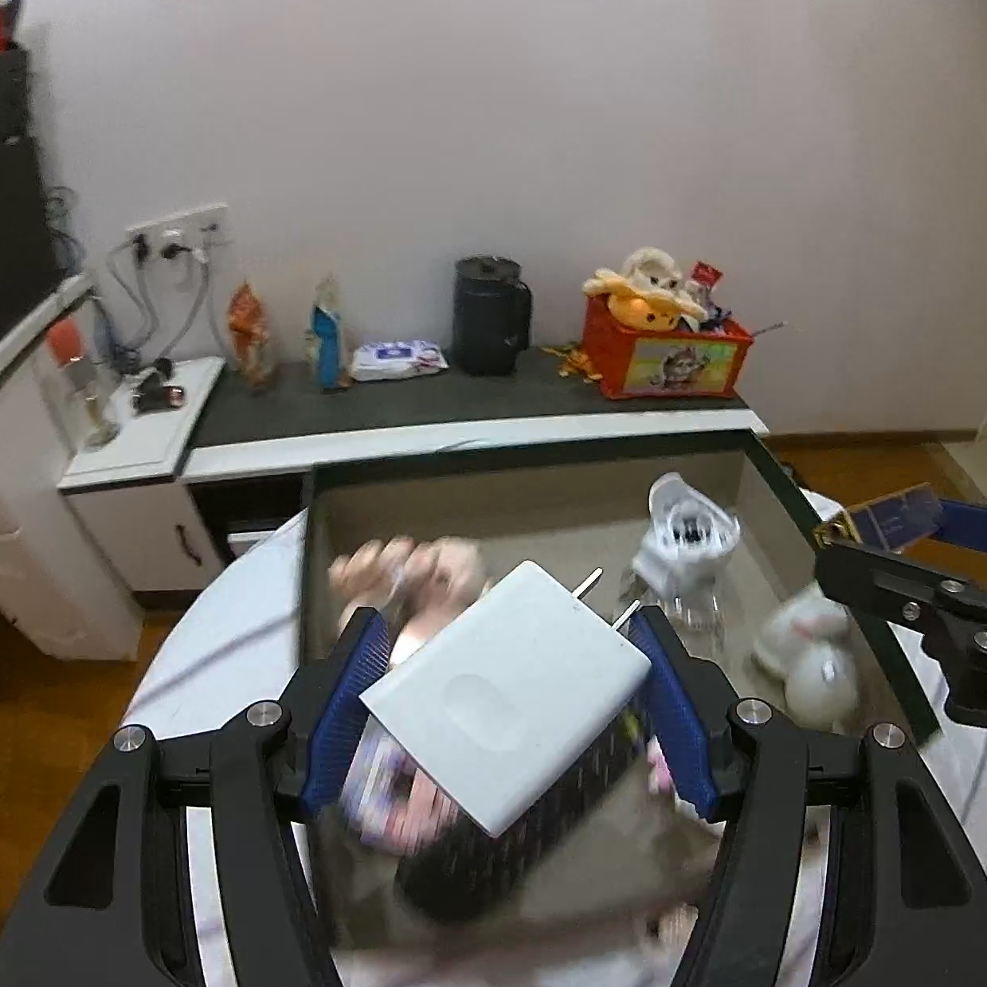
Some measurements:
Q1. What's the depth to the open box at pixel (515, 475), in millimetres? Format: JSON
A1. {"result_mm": 282}

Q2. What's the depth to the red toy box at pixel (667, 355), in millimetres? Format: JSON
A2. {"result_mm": 926}

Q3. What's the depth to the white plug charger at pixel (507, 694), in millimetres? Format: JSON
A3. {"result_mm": 91}

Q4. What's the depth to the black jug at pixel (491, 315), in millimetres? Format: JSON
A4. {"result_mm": 899}

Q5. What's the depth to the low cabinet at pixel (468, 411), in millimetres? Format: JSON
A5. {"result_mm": 911}

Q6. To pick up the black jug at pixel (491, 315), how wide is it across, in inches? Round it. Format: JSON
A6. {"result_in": 6}

